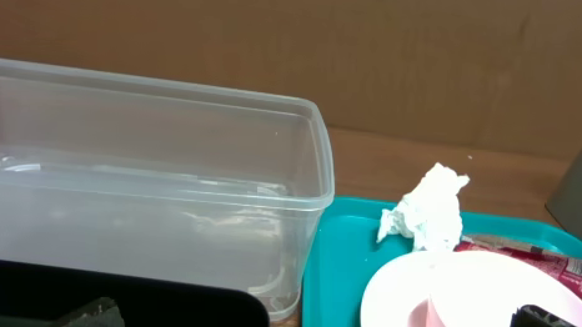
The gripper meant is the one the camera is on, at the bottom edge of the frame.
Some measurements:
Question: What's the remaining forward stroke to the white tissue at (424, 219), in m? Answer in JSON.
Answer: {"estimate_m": 0.276}

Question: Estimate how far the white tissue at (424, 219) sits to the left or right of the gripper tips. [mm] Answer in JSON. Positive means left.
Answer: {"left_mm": -105}

